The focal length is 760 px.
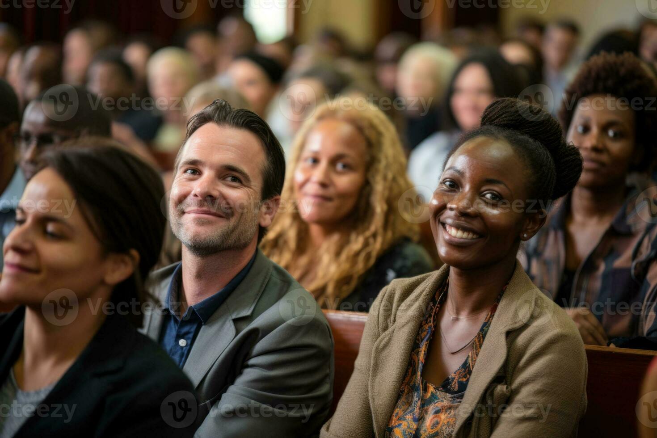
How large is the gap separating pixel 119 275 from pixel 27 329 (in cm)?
21

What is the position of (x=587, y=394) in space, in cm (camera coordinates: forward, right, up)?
(183, 62, -42)

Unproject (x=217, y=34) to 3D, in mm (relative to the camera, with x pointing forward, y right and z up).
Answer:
(8180, -1196, 1986)

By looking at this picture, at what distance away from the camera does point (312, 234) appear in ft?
9.57

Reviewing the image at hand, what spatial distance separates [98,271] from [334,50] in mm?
6663

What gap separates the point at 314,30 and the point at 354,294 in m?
7.65

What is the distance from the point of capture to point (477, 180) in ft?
5.51

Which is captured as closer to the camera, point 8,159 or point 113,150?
point 113,150

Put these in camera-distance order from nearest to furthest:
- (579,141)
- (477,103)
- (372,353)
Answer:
(372,353)
(579,141)
(477,103)

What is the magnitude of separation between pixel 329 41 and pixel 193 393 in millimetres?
7030

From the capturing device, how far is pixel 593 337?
2066 mm

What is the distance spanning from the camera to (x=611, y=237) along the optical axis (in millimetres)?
2414

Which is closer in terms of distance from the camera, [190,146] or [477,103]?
[190,146]

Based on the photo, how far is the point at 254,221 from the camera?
193 cm

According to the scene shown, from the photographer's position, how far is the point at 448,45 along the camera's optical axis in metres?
7.56

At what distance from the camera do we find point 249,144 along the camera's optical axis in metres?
1.96

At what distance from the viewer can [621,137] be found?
246 cm

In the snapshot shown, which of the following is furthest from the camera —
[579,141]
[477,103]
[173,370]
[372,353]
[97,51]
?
[97,51]

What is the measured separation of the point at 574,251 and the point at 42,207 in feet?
5.69

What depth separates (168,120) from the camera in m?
5.77

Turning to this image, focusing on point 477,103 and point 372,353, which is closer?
point 372,353

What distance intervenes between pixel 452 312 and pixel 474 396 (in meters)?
0.26

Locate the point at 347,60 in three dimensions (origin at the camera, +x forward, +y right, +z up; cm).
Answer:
(654, 16, 136)
